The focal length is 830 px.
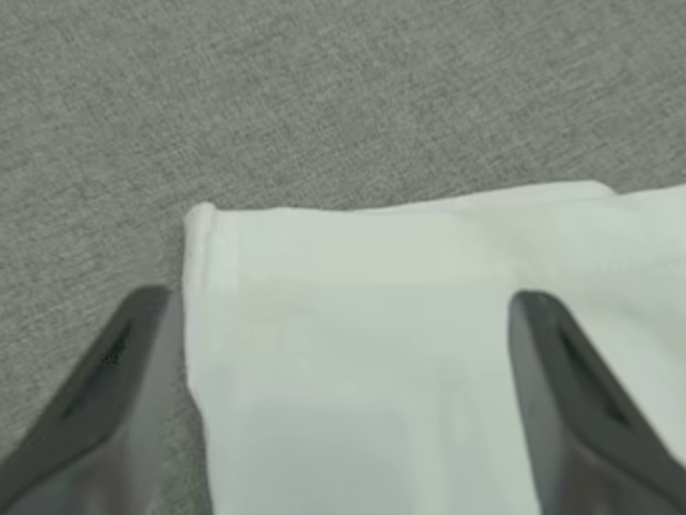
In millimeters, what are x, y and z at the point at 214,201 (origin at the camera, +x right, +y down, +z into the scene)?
(-29, -13, 187)

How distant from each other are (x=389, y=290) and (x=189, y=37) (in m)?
0.082

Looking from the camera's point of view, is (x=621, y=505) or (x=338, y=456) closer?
(x=621, y=505)

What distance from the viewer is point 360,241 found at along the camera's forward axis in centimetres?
18.3

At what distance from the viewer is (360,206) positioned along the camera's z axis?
0.627 feet

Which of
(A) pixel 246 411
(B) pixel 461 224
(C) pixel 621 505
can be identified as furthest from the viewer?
(B) pixel 461 224

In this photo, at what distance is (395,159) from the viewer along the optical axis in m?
0.197

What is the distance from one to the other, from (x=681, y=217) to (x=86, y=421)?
0.502 ft

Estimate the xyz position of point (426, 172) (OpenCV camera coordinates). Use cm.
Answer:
(2.0, -2.0, 19.7)

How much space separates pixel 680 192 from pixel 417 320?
7.1 cm

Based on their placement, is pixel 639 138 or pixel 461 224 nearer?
pixel 461 224

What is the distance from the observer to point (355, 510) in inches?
6.54

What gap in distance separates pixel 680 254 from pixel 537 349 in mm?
111

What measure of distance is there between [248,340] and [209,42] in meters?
0.078

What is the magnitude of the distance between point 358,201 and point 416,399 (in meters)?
0.048

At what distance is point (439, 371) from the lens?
0.575ft

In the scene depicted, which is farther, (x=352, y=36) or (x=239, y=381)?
(x=352, y=36)

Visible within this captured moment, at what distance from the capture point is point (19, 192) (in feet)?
0.597

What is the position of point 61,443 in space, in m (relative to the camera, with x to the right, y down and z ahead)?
(-0.028, 0.019, 0.081)

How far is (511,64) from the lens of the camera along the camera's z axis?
0.696 ft

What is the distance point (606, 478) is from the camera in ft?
0.254

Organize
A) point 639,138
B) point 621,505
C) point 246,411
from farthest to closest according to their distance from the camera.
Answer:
point 639,138
point 246,411
point 621,505

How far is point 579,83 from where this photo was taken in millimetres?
213
